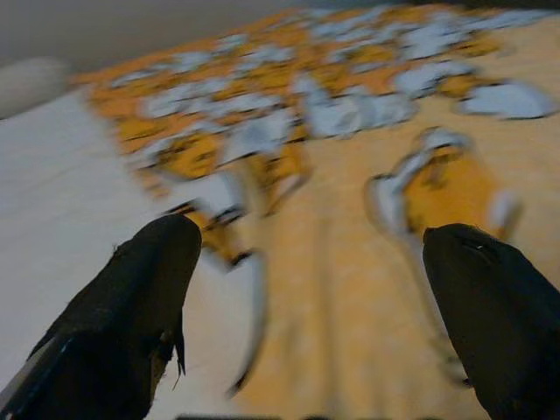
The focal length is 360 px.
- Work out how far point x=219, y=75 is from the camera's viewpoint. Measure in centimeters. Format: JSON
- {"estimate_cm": 84}
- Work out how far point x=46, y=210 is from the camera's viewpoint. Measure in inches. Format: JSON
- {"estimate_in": 20}
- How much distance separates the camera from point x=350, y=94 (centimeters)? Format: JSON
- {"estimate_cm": 59}
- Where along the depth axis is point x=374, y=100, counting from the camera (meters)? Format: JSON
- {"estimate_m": 0.56}
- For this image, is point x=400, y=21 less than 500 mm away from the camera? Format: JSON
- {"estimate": false}
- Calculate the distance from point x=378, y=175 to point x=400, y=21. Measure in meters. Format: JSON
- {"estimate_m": 0.70}
